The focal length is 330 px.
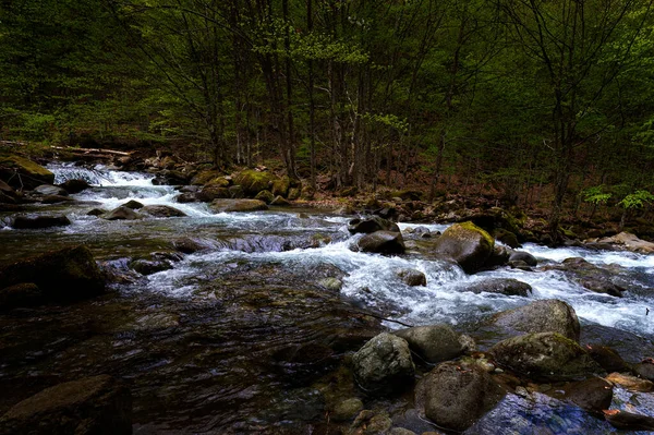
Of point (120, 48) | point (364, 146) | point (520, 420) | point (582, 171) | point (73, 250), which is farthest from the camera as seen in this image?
point (364, 146)

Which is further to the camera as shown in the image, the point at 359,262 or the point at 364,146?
the point at 364,146

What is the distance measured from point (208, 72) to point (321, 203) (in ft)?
34.8

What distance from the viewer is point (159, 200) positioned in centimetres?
1362

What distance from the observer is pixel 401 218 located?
42.4ft

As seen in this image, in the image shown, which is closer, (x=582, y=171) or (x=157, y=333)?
(x=157, y=333)

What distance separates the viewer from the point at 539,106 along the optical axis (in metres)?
12.1

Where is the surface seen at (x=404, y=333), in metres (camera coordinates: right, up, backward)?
(0.88, -1.31, -3.72)

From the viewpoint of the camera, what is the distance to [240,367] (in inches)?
127

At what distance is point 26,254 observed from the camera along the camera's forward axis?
19.2 feet

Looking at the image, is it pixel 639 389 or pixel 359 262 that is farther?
pixel 359 262

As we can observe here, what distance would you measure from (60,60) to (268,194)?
11639mm

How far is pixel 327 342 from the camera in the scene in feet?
12.2

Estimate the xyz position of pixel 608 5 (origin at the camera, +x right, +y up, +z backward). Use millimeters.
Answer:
(7806, 5858, -9102)

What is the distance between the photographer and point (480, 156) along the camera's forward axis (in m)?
19.5

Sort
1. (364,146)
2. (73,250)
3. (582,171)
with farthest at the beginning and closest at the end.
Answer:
(364,146)
(582,171)
(73,250)

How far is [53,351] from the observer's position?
10.6 ft

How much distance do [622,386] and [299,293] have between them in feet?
12.7

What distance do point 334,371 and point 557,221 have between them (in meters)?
10.3

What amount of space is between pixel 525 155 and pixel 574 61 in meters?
9.11

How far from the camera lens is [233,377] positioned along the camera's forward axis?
307 cm

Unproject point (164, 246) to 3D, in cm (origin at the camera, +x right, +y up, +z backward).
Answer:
(-344, -62, -694)

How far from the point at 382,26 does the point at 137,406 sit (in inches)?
637
